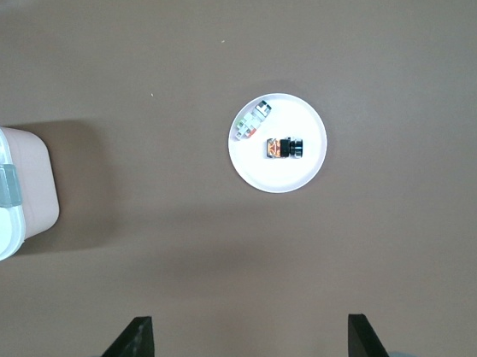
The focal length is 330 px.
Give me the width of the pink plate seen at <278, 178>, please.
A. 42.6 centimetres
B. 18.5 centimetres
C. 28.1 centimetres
B. 18.5 centimetres
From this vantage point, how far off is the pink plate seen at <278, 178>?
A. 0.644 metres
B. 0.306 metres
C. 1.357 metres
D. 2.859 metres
A. 0.644 metres
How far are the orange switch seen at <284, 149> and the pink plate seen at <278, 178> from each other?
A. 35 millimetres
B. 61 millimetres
B. 61 millimetres
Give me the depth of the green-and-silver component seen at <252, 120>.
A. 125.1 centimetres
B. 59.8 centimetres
B. 59.8 centimetres
